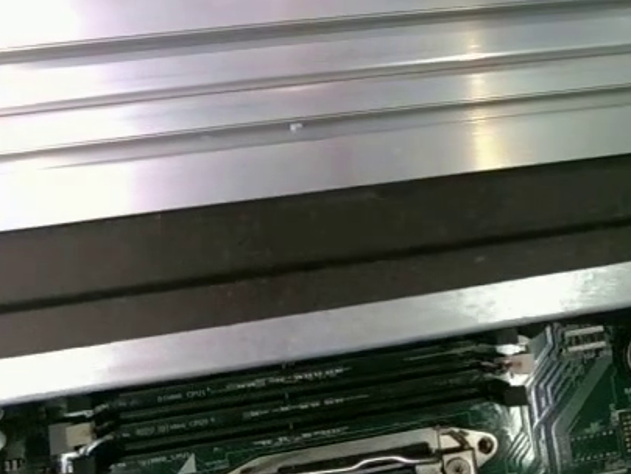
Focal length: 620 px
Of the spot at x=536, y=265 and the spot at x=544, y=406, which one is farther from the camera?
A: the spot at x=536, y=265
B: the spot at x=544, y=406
B: the spot at x=544, y=406
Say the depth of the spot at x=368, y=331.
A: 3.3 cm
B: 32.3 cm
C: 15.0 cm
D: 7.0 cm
D: 7.0 cm
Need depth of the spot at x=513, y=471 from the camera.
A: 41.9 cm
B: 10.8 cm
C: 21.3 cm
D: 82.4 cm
C: 21.3 cm
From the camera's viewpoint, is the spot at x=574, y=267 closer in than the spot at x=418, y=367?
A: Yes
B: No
A: Yes
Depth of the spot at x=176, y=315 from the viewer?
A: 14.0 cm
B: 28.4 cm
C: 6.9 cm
C: 6.9 cm
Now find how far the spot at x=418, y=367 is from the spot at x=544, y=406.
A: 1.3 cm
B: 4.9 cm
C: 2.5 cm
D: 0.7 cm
B: 4.9 cm
